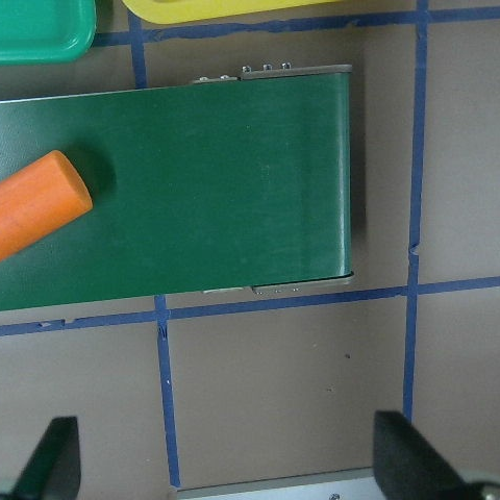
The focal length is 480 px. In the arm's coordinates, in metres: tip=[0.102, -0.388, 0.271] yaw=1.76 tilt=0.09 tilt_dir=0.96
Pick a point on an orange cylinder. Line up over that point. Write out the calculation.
Orange cylinder: pixel (43, 197)
Going straight down, the gripper lands at: (186, 279)
Error right in the picture ≈ -0.096 m
Error up in the picture ≈ 0.065 m
Picture right, in the arm's axes = (cos(yaw), sin(yaw)) = (cos(1.76), sin(1.76)) = (-0.188, 0.982)
Picture up, in the arm's axes = (-sin(yaw), cos(yaw)) = (-0.982, -0.188)
Move = error right × picture right + error up × picture up = -0.096 × (-0.188, 0.982) + 0.065 × (-0.982, -0.188) = (-0.046, -0.106) m
New position = tip + move = (0.102, -0.388) + (-0.046, -0.106) = (0.056, -0.494) m
Distance to move = √((-0.046)² + (-0.106)²) = 0.116 m
Lined up before moving (within 0.02 m)? 0.116 ≥ 0.02, so no
